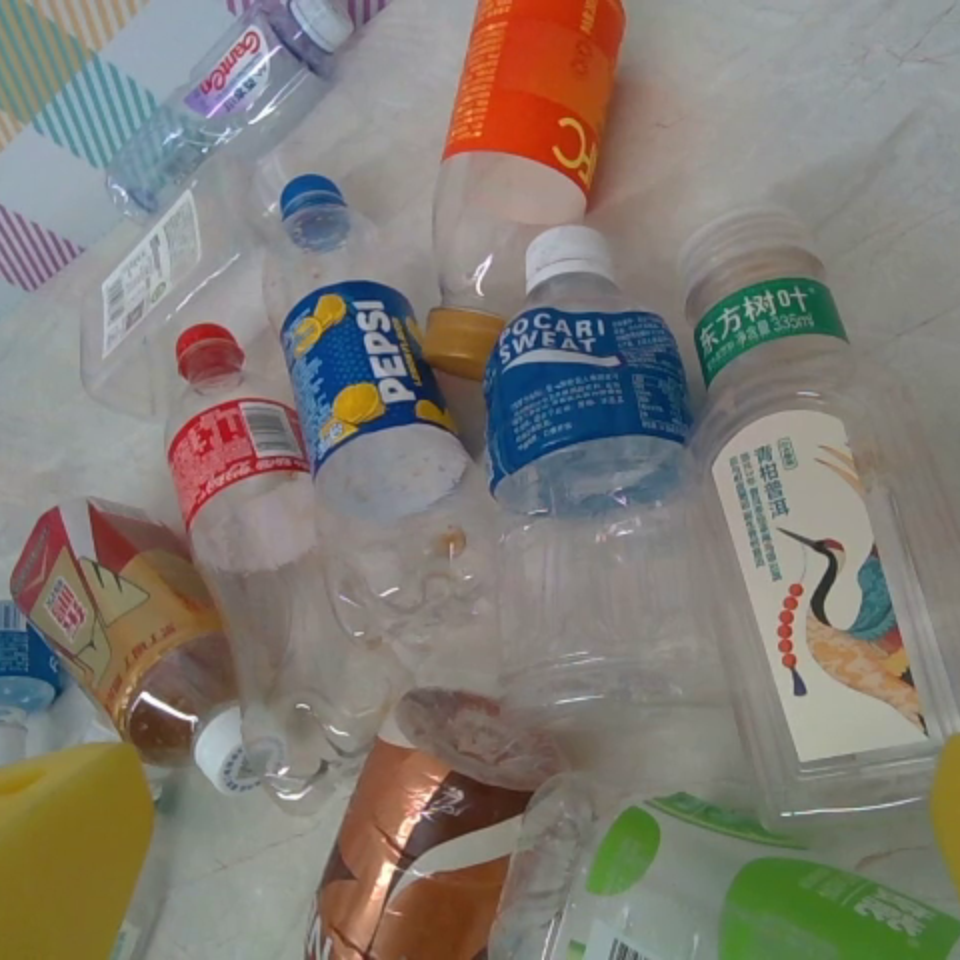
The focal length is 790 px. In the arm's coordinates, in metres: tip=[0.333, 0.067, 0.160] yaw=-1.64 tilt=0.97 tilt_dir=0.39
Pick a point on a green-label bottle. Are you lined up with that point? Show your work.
Green-label bottle: pixel (775, 903)
Spot straight below the gripper: (775, 784)
Offset right in the picture ~ -0.005 m
Offset up in the picture ~ -0.023 m
Picture right, in the arm's axes = (cos(yaw), sin(yaw)) = (cos(-1.64), sin(-1.64)) = (-0.069, -0.998)
Picture up, in the arm's axes = (-sin(yaw), cos(yaw)) = (0.998, -0.069)
Move = offset right * picture right + offset up * picture up = -0.005 * (-0.069, -0.998) + (-0.023) * (0.998, -0.069) = (-0.023, 0.007) m
New position = tip + move = (0.333, 0.067) + (-0.023, 0.007) = (0.310, 0.074) m
Length of the move = sqrt((-0.023)**2 + 0.007**2) = 0.024 m
Lined up (within 0.02 m)? 0.024 >= 0.02, so no
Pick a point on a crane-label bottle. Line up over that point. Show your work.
Crane-label bottle: pixel (835, 581)
Spot straight below the gripper: (775, 784)
Offset right in the picture ~ 0.018 m
Offset up in the picture ~ 0.040 m
Picture right, in the arm's axes = (cos(yaw), sin(yaw)) = (cos(-1.64), sin(-1.64)) = (-0.069, -0.998)
Picture up, in the arm's axes = (-sin(yaw), cos(yaw)) = (0.998, -0.069)
Move = offset right * picture right + offset up * picture up = 0.018 * (-0.069, -0.998) + 0.040 * (0.998, -0.069) = (0.039, -0.021) m
New position = tip + move = (0.333, 0.067) + (0.039, -0.021) = (0.372, 0.046) m
Length of the move = sqrt(0.039**2 + (-0.021)**2) = 0.044 m
Lined up before the move (within 0.02 m)? 0.044 >= 0.02, so no
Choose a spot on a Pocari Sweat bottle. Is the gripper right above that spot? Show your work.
Pocari Sweat bottle: pixel (585, 401)
Spot straight below the gripper: (775, 784)
Offset right in the picture ~ -0.041 m
Offset up in the picture ~ 0.100 m
Picture right, in the arm's axes = (cos(yaw), sin(yaw)) = (cos(-1.64), sin(-1.64)) = (-0.069, -0.998)
Picture up, in the arm's axes = (-sin(yaw), cos(yaw)) = (0.998, -0.069)
Move = offset right * picture right + offset up * picture up = -0.041 * (-0.069, -0.998) + 0.100 * (0.998, -0.069) = (0.103, 0.034) m
New position = tip + move = (0.333, 0.067) + (0.103, 0.034) = (0.436, 0.101) m
Length of the move = sqrt(0.103**2 + 0.034**2) = 0.108 m
Lined up (within 0.02 m)? 0.108 >= 0.02, so no
